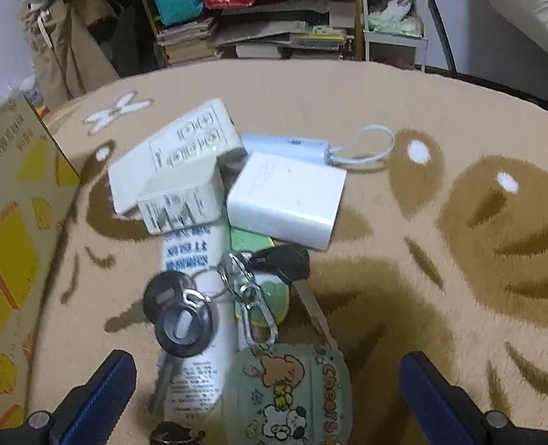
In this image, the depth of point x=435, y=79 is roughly 31.8 centimeters.
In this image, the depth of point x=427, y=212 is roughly 19.3 centimeters.
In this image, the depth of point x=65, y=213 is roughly 23.5 centimeters.
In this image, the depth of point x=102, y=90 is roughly 44.7 centimeters.
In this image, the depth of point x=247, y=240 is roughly 19.5 centimeters.
